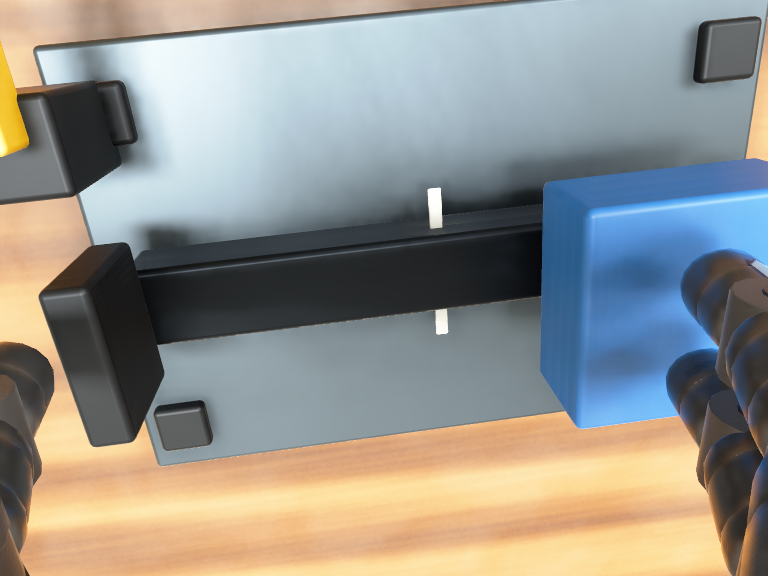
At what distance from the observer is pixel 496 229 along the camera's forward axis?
180 millimetres

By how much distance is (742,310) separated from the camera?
9.7 cm

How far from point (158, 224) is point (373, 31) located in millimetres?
89

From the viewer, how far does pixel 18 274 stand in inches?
8.16

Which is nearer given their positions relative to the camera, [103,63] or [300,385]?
[103,63]

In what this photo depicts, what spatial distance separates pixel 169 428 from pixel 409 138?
5.18 inches

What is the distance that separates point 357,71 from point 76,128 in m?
0.079

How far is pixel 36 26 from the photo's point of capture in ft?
0.585

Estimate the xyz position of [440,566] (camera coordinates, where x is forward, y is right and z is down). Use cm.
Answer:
(28.3, 2.7, 13.2)

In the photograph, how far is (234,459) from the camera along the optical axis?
247 millimetres

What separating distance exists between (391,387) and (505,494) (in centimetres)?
8.9

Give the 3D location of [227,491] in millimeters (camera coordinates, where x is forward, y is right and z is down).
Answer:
(253, -66, 86)

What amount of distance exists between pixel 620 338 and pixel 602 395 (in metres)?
0.016

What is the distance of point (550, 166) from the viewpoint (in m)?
0.196

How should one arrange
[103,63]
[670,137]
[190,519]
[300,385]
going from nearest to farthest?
[103,63] → [670,137] → [300,385] → [190,519]

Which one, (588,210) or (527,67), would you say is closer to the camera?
(588,210)

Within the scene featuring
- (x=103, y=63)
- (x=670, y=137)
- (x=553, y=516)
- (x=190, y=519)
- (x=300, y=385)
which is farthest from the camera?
(x=553, y=516)

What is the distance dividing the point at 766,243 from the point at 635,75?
75mm

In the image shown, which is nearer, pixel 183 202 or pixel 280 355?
pixel 183 202

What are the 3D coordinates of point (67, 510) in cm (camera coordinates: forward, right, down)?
(24.8, -13.2, 9.3)

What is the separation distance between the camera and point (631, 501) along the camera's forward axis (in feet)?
0.914

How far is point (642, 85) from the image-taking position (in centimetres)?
18.8

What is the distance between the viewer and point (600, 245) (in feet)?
0.442
